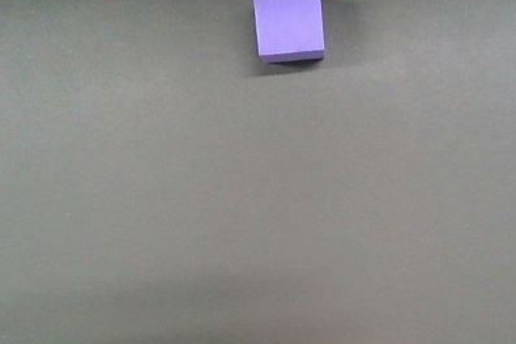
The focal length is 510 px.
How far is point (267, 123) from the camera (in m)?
0.54
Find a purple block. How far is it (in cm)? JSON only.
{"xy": [288, 8], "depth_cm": 46.3}
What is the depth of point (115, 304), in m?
0.58
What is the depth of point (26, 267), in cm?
57.5
